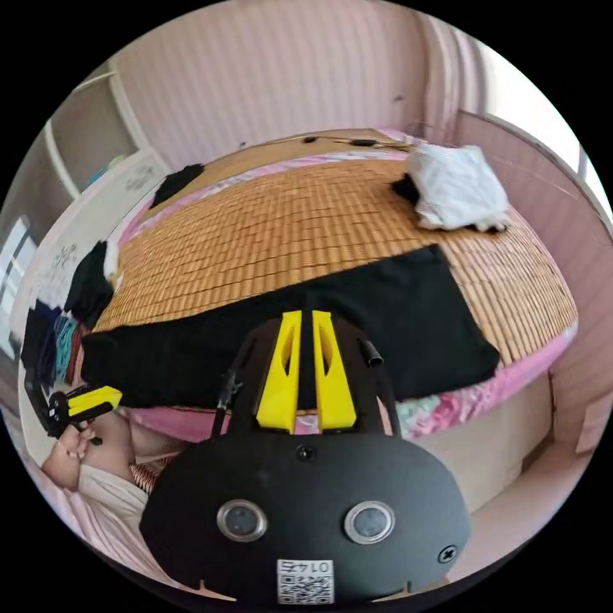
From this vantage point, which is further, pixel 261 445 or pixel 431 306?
pixel 431 306

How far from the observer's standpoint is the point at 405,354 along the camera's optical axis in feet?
0.792

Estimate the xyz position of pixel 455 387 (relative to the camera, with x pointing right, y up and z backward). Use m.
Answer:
(0.232, -0.116, -0.207)

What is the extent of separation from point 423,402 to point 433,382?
0.035 metres

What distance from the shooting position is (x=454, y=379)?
0.209 metres

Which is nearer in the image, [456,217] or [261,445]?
[261,445]

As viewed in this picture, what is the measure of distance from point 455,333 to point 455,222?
0.284m

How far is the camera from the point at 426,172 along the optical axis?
318 millimetres

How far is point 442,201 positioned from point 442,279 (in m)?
0.227

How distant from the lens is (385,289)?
0.299 m

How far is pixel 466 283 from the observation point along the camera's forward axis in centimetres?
27.0

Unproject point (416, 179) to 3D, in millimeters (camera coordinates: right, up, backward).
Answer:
(285, 346, -338)

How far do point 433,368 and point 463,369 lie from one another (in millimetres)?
57

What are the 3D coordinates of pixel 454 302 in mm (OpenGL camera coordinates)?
(267, 17, -259)

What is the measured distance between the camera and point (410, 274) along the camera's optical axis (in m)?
0.303

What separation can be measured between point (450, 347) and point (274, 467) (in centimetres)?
30.5

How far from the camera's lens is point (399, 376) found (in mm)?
230

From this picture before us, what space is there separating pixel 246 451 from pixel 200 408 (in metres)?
0.317

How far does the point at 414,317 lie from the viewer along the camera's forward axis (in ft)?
0.867

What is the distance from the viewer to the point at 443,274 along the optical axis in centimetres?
28.9
